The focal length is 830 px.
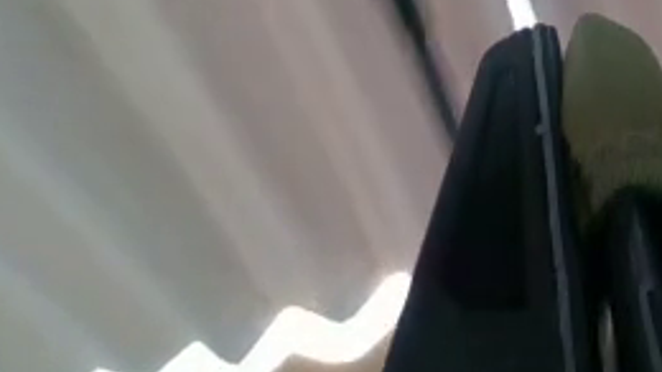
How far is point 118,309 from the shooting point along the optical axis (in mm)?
1331

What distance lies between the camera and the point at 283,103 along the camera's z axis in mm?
1064

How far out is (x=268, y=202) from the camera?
118.5 centimetres

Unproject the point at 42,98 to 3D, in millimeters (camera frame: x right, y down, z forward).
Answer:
(-330, -107, 1043)

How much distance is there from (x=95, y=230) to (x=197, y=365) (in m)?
0.353

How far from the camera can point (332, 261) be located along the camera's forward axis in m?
1.289

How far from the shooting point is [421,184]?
45.57 inches

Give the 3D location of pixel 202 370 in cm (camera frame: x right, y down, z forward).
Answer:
(-20.0, 29.5, 145.9)

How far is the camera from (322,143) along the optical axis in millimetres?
1115

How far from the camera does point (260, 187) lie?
3.814 ft

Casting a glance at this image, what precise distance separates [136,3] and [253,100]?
0.187 metres

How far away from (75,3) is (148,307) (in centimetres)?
52.9

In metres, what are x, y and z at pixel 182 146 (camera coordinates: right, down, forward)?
(-0.184, -0.054, 1.113)

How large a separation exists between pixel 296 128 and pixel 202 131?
0.377 ft

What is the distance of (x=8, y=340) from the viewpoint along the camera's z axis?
1370 mm

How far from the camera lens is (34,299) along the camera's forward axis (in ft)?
4.269
